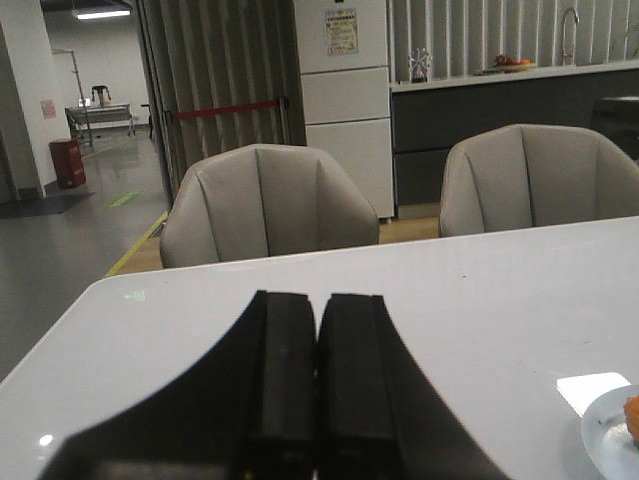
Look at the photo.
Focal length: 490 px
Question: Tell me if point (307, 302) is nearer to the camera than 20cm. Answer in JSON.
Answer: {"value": true}

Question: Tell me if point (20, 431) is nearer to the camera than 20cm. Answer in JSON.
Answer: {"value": false}

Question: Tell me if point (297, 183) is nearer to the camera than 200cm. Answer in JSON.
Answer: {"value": true}

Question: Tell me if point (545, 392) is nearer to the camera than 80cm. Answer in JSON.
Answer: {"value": true}

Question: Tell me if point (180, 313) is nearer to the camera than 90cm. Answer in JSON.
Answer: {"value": true}

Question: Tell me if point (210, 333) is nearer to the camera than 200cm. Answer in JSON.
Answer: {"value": true}

